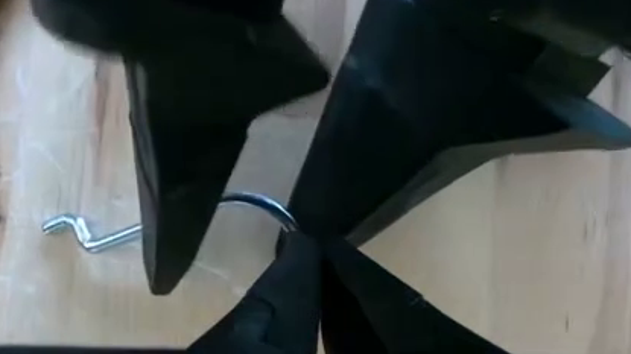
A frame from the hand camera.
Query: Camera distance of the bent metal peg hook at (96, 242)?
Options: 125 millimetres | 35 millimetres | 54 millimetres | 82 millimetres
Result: 125 millimetres
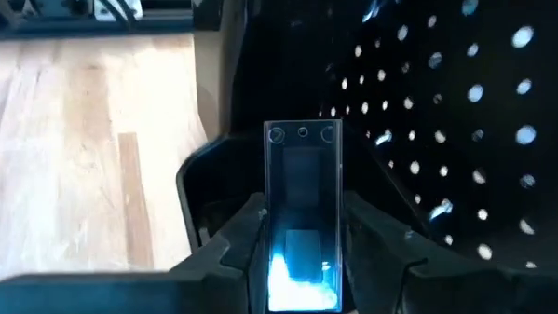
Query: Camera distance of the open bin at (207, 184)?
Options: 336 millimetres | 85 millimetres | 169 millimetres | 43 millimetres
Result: 169 millimetres
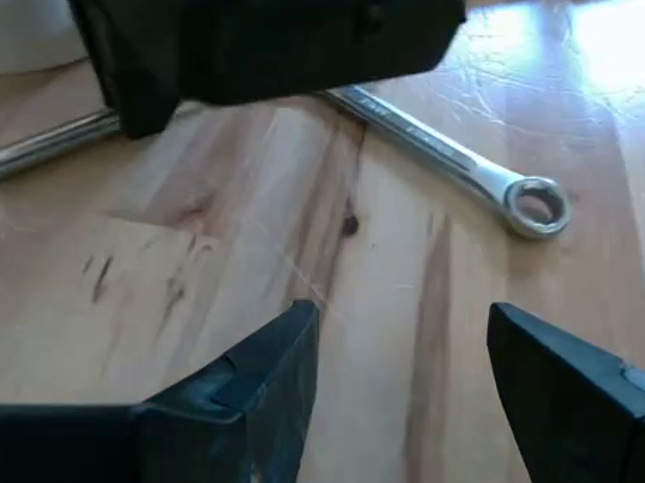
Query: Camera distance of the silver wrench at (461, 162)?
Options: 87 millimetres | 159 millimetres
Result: 159 millimetres
